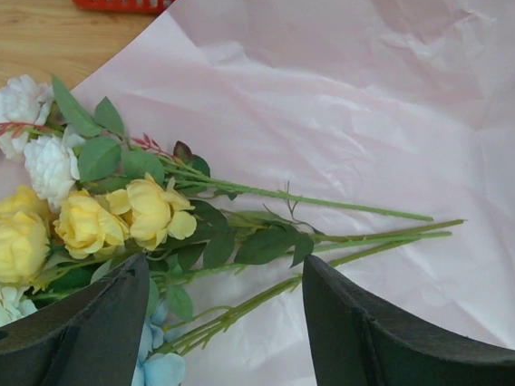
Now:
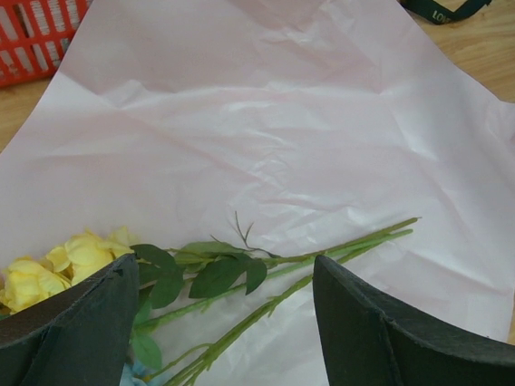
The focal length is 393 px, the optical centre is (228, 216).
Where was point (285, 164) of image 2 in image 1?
[358, 174]
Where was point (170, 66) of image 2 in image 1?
[277, 39]
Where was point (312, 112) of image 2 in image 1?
[401, 129]
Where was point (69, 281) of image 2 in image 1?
[128, 227]
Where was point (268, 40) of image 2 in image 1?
[386, 42]
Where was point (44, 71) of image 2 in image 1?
[153, 7]
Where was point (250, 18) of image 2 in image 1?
[378, 15]
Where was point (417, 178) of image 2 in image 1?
[485, 229]
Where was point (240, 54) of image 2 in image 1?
[352, 49]
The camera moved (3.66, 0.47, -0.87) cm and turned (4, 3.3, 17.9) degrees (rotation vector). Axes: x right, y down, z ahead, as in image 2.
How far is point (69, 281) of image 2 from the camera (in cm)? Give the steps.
Match in image 1: (128, 227)
Lens distortion: small
With the camera's turn undone = (128, 227) rotated by (-4, -3.3, -17.9) degrees = (116, 289)
Parallax in x = 116 - 69 = 47 px
Pixels from centre = 116 - 228 = -112 px
Depth = (focal length * move right - pixels from centre * move ahead) / parallax = (393 * 3.66 - (-112) * (-0.87)) / 47 = (1438.38 - 97.44) / 47 = 1340.94 / 47 = 28.5 cm
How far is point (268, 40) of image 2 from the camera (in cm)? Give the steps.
Match in image 1: (386, 42)
Lens distortion: small
With the camera's turn undone = (386, 42) rotated by (-4, -3.3, -17.9) degrees = (303, 42)
Parallax in x = 303 - 268 = 35 px
Pixels from centre = 303 - 228 = 75 px
Depth = (focal length * move right - pixels from centre * move ahead) / parallax = (393 * 3.66 - 75 * (-0.87)) / 35 = (1438.38 - (-65.25)) / 35 = 1503.63 / 35 = 43.0 cm
